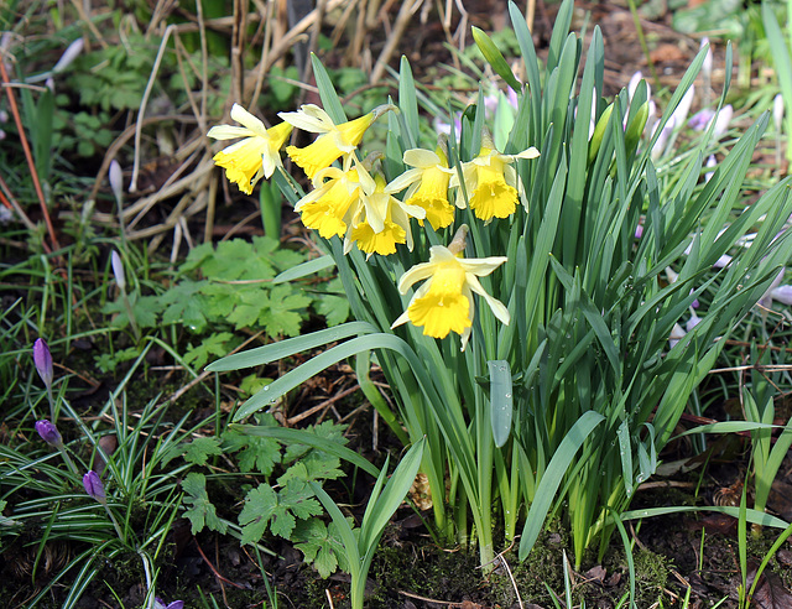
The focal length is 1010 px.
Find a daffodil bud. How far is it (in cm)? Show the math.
Position in the image: (599, 133)
Opposite edges: (589, 162), (611, 103)
Apparent size = √((611 - 589)² + (162 - 103)²) = 63 px
Physical size ≈ 3.6 cm
Depth = focal length · physical size / apparent size = 1010 · 3.6 / 63 = 57.7 cm
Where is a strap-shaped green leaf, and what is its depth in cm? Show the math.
Position in the image: (556, 478)
Opposite edges: (520, 558), (590, 410)
Apparent size = √((590 - 520)² + (558 - 410)²) = 164 px
Physical size ≈ 9.1 cm
Depth = focal length · physical size / apparent size = 1010 · 9.1 / 164 = 56.0 cm
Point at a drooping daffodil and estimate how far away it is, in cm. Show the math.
Position in the image: (449, 291)
Opposite edges: (418, 326), (491, 256)
Apparent size = √((491 - 418)² + (326 - 256)²) = 101 px
Physical size ≈ 5.0 cm
Depth = focal length · physical size / apparent size = 1010 · 5.0 / 101 = 50.0 cm
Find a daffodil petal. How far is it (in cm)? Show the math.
Position in the image: (309, 119)
Opposite edges: (279, 114), (334, 125)
Apparent size = √((334 - 279)² + (125 - 114)²) = 56 px
Physical size ≈ 3.0 cm
Depth = focal length · physical size / apparent size = 1010 · 3.0 / 56 = 54.1 cm
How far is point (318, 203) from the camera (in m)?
0.528
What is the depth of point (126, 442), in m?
0.668
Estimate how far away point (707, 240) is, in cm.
57.2
